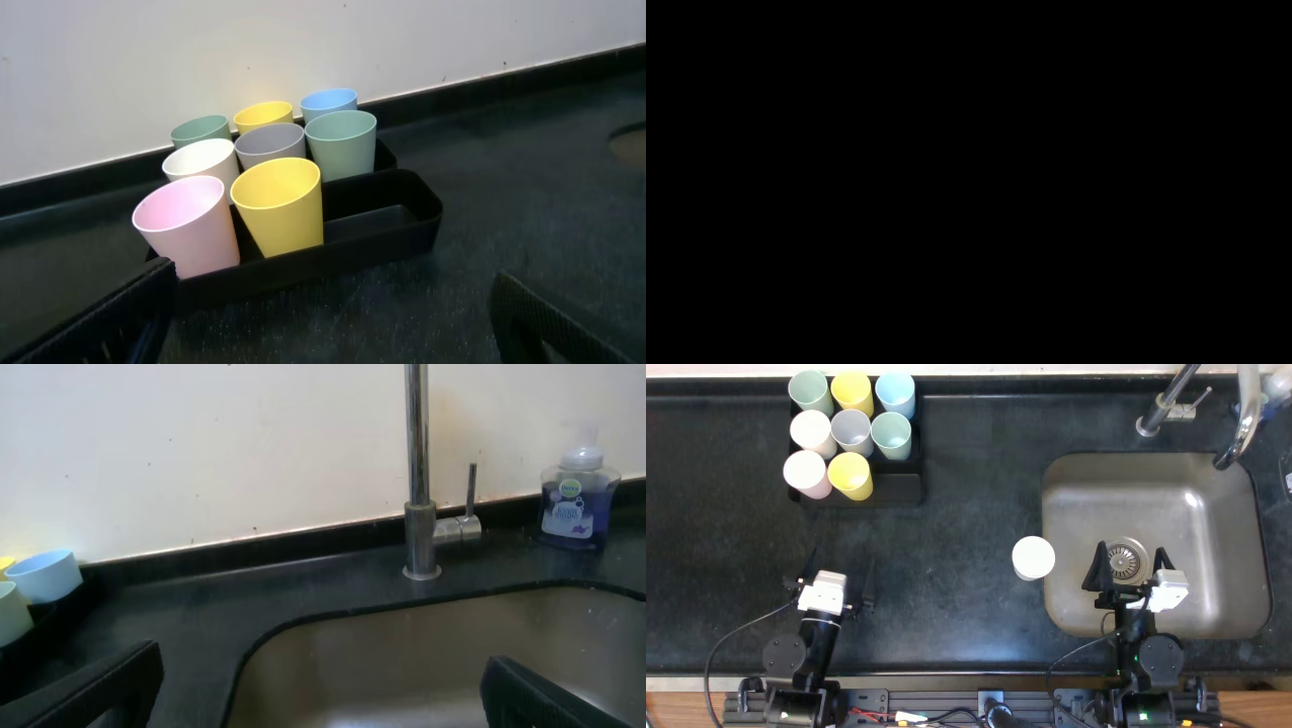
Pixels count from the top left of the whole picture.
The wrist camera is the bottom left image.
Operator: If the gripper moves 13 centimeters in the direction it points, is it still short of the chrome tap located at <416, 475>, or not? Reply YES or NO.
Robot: YES
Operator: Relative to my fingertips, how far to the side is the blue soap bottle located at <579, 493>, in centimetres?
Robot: right 30.6
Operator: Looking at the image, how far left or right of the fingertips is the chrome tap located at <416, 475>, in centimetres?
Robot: right 10.1
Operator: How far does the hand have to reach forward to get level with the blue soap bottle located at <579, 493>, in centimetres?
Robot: 31.7
